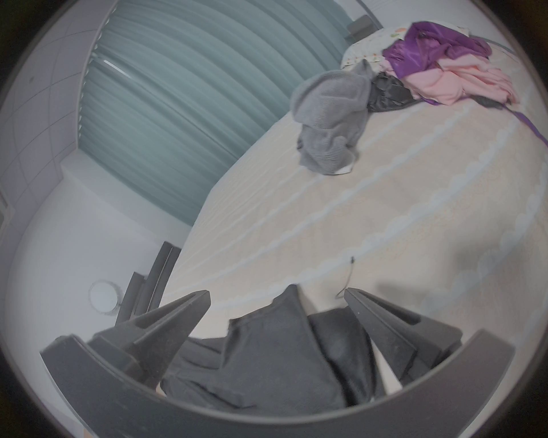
### What distance is pixel [388, 125] from the camera at, in centimetres? No need to be exact. Say it as you would aloud.
eighteen centimetres

### Along the viewing direction, how far away is pixel [348, 338], in centimetres? No need to be exact. Say it as you would aloud.
nine centimetres

### Range to pixel [398, 148], in centimetres? No need to be exact. Say it as you would aloud.
fifteen centimetres

### If you measured from the camera, how much farther would pixel [201, 198] be than pixel [227, 323], in centimetres? No need to be exact. Say it as you would aloud.
one hundred seventy-four centimetres

### What is the distance between the camera and pixel [339, 252], in centimetres? No need to be exact. Say it as you would aloud.
sixteen centimetres

### please estimate depth for pixel [251, 104]
Answer in centimetres. No need to be exact. Say it as you would aloud.
one hundred nine centimetres

